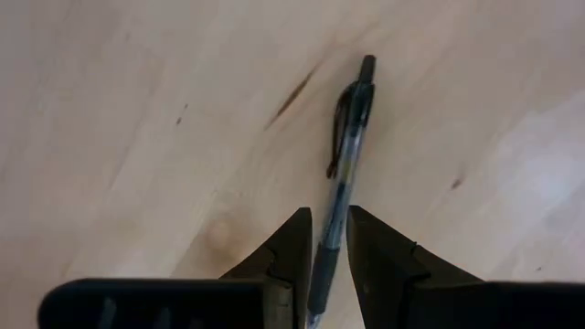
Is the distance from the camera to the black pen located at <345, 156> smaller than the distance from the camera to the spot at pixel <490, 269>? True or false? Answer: True.
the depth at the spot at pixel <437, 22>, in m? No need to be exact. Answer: Around 0.12 meters.
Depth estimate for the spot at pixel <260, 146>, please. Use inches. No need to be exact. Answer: Around 5 inches.
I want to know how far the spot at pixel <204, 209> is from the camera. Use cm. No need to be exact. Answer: Around 15 centimeters.
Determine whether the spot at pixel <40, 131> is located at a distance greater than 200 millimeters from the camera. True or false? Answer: False.
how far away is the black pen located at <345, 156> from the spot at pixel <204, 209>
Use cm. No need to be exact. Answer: Around 7 centimeters.
